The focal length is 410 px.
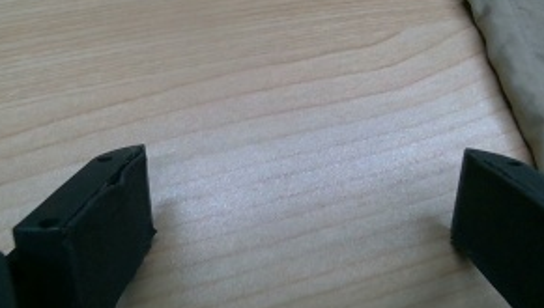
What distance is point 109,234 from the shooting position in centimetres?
7.1

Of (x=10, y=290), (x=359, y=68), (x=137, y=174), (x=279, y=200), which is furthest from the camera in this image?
(x=359, y=68)

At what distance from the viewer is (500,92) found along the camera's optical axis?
0.414 feet

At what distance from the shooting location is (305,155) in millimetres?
114

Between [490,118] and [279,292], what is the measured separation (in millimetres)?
81

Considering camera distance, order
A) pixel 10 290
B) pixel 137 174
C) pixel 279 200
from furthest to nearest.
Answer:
pixel 279 200, pixel 137 174, pixel 10 290

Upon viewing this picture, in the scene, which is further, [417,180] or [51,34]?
[51,34]

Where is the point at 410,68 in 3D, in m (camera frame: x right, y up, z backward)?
(0.044, 0.028, -0.130)

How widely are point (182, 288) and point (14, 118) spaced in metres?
0.072

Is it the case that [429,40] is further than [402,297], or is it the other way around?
[429,40]

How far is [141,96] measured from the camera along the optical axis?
122 millimetres

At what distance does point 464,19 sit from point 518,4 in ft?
0.061

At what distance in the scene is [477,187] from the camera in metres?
0.082

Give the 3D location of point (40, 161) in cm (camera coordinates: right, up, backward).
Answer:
(-6.5, -0.2, -11.1)

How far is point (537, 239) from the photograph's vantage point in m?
0.067

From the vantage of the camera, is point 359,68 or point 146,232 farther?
point 359,68

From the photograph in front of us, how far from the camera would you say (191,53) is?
0.428ft

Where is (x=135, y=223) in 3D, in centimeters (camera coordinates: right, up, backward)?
(-2.7, -1.4, -8.1)

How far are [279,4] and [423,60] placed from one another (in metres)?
0.053

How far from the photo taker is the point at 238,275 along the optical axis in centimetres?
9.9

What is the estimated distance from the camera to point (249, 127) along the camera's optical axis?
0.118m

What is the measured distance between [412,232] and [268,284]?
0.128 ft
